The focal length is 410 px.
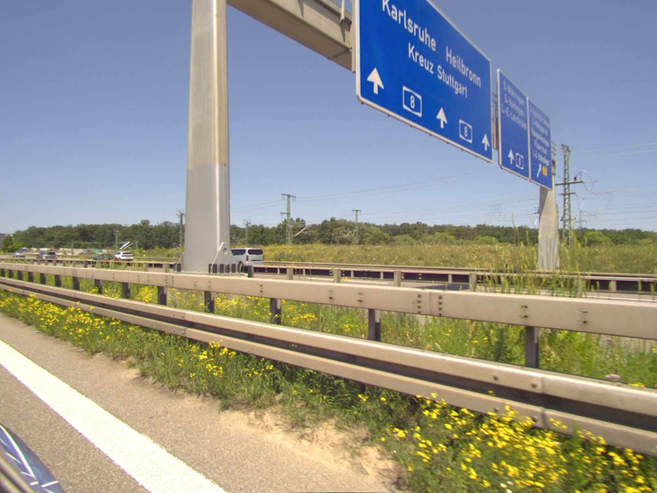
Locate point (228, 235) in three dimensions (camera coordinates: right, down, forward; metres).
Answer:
(-1.88, -0.21, 7.78)

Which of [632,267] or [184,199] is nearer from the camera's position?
[184,199]

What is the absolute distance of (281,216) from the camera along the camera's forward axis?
234ft

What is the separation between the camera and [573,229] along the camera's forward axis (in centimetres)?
407

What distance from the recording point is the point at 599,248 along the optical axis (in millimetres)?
28516

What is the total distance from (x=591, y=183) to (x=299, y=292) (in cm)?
4239

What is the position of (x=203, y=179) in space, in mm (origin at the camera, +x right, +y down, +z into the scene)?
(-2368, -1230, 7841)

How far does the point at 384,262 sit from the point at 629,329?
1390 inches

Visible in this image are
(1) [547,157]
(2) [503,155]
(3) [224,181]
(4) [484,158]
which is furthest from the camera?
(1) [547,157]

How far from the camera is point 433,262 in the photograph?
3463 centimetres

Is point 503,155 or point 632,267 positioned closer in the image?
point 503,155

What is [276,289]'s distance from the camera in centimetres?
845

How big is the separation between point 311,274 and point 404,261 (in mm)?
29348

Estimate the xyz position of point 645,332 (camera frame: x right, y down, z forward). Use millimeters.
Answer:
(1687, 448, 2133)

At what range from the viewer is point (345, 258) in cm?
4098

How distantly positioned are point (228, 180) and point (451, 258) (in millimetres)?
29114

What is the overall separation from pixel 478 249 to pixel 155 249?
57.6m

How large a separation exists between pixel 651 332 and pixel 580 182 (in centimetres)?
4566

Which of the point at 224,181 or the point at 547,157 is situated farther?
the point at 547,157

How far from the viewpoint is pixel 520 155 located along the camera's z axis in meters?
19.7

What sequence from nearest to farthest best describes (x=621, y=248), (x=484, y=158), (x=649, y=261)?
(x=484, y=158) < (x=649, y=261) < (x=621, y=248)

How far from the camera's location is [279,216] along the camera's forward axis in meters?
70.9

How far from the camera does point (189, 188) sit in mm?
8225
